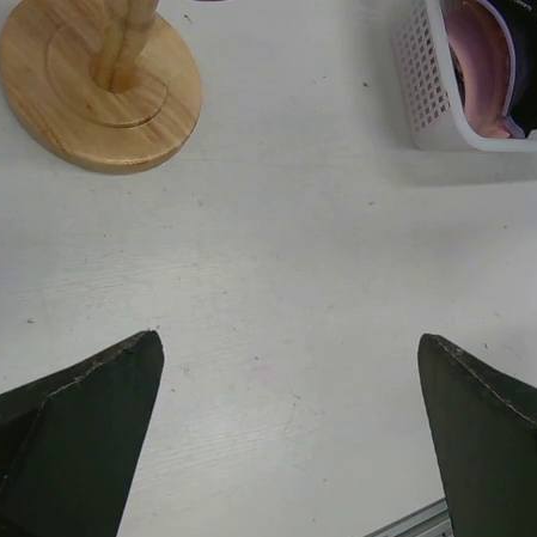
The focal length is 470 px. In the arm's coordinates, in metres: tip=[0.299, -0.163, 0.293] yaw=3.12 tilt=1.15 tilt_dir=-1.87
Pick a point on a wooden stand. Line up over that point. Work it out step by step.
Wooden stand: pixel (101, 78)
Spot straight below the gripper: (128, 365)
Error right in the picture ≈ -0.044 m
Error up in the picture ≈ 0.219 m
Picture right, in the arm's axes = (cos(yaw), sin(yaw)) = (cos(3.12), sin(3.12)) = (-1.000, 0.022)
Picture up, in the arm's axes = (-sin(yaw), cos(yaw)) = (-0.022, -1.000)
Move = error right × picture right + error up × picture up = -0.044 × (-1.000, 0.022) + 0.219 × (-0.022, -1.000) = (0.039, -0.220) m
New position = tip + move = (0.299, -0.163) + (0.039, -0.220) = (0.338, -0.383) m
Distance to move = √(0.039² + (-0.220)²) = 0.223 m
Lined up before the move (within 0.02 m)? 0.223 ≥ 0.02, so no
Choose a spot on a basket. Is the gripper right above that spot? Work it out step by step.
Basket: pixel (440, 128)
Spot straight below the gripper: (128, 365)
Error right in the picture ≈ 0.294 m
Error up in the picture ≈ 0.258 m
Picture right, in the arm's axes = (cos(yaw), sin(yaw)) = (cos(3.12), sin(3.12)) = (-1.000, 0.022)
Picture up, in the arm's axes = (-sin(yaw), cos(yaw)) = (-0.022, -1.000)
Move = error right × picture right + error up × picture up = 0.294 × (-1.000, 0.022) + 0.258 × (-0.022, -1.000) = (-0.300, -0.252) m
New position = tip + move = (0.299, -0.163) + (-0.300, -0.252) = (-0.001, -0.415) m
Distance to move = √((-0.300)² + (-0.252)²) = 0.392 m
Lined up (within 0.02 m)? 0.392 ≥ 0.02, so no
